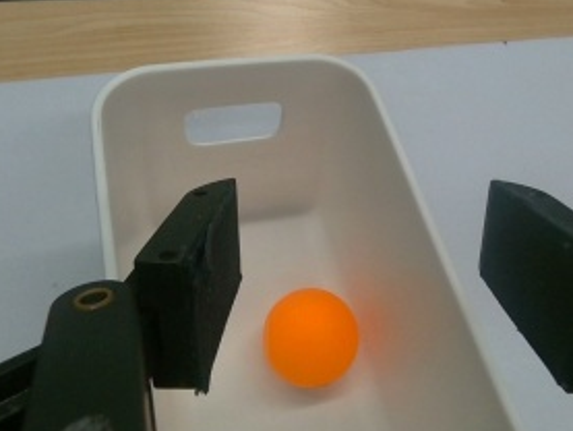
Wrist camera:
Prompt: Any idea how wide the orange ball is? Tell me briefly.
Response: 42 mm or so.

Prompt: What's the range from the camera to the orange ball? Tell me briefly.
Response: Maybe 198 mm.

